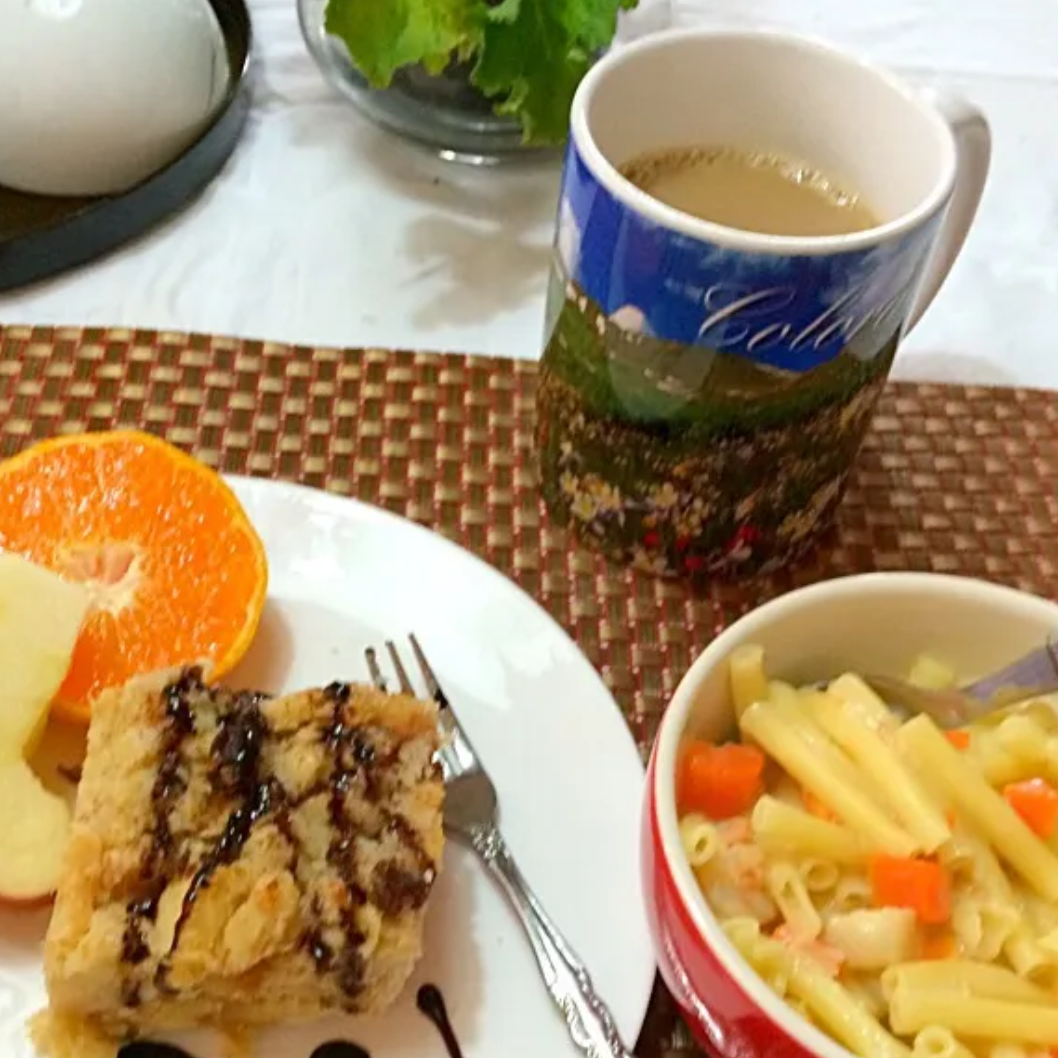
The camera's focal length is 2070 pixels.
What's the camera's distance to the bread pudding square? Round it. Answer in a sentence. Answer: Its depth is about 15 inches.
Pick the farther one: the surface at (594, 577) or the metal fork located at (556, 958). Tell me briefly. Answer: Farther: the surface at (594, 577)
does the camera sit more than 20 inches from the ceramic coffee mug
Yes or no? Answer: No.
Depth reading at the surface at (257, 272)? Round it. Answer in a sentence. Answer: The depth is 22 inches.
